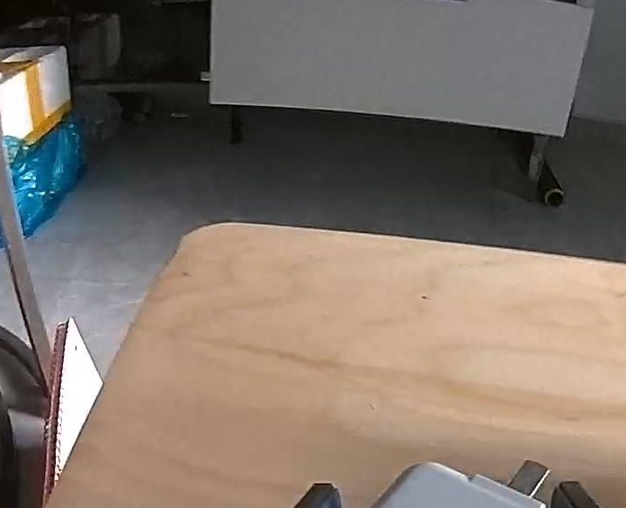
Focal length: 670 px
Question: Is it the case that the point at column 609, row 337 is closer to the camera than the point at column 344, row 198?
Answer: yep

Question: How far does the camera sit from the point at column 397, row 458? Measure in centimetres. Just the number.
Answer: 23

Question: how about the point at column 430, row 167, is it farther than 90 centimetres from the camera
Answer: yep

Question: Tell me the distance between the camera and the point at column 610, row 76. Measure in centimetres. Just the number.
Answer: 140

Question: Estimate the real-world distance between the point at column 356, row 138 and the point at column 430, row 167. Measure in centimetres. Just the number.
Answer: 18

Question: How much distance separates the camera from the point at column 356, row 138? Measure in centimetres. Just the number.
Answer: 141

Question: Estimate how far from the lens the point at column 480, row 170 is. Measure in centimetres. Just the number.
Answer: 132

Question: How far from the point at column 397, row 458 is the point at column 609, row 337? Measure in centimetres. Just the number.
Answer: 13

